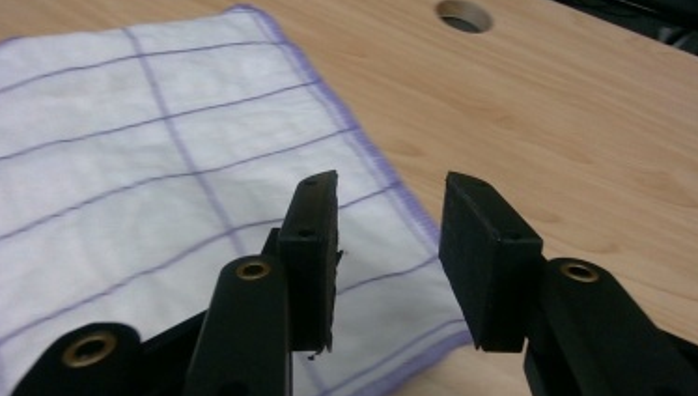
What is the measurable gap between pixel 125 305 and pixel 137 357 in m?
0.128

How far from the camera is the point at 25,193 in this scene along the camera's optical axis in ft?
0.617

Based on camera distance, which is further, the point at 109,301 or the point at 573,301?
the point at 109,301

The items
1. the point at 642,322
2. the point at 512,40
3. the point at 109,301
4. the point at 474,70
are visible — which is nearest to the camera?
the point at 642,322

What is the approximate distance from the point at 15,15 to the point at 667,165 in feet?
1.423

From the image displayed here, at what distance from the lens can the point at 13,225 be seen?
178mm

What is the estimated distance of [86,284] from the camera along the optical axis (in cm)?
16.9

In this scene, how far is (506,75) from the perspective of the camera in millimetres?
293

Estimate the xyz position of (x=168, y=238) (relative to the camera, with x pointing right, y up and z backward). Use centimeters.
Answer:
(-8.2, -1.8, -18.6)

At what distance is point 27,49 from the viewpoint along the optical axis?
0.794 feet

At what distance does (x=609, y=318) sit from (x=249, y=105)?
0.719 feet

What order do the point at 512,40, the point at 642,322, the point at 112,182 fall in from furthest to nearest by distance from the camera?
the point at 512,40 > the point at 112,182 > the point at 642,322

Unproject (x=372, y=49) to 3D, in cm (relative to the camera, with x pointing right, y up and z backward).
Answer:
(1.7, 10.7, -28.9)

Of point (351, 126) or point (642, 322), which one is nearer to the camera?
point (642, 322)

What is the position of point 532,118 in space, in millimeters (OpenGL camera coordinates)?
(123, 53, -270)

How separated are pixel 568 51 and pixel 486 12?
0.246ft

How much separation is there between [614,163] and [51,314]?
1.018ft

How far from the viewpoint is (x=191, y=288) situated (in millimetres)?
175

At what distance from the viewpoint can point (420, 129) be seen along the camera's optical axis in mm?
249

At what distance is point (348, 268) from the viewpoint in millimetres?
191

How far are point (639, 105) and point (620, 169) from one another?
0.077 meters

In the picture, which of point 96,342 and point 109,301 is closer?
point 96,342

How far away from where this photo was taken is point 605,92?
0.978 ft
